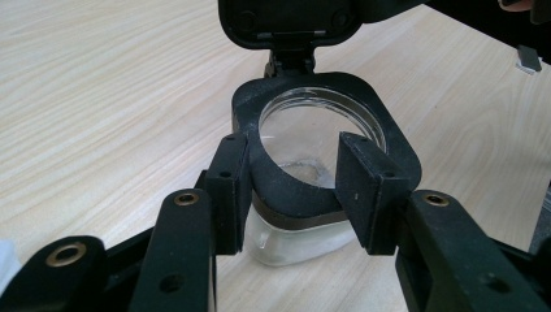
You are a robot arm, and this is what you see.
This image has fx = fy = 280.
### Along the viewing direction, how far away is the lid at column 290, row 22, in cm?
13.5 cm.

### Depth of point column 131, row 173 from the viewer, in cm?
19.1 cm.

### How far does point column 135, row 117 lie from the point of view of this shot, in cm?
21.9 cm.

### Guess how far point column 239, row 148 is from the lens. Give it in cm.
8.8 cm.

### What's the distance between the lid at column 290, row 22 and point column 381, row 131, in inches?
2.7 in.

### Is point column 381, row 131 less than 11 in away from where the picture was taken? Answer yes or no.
Yes.

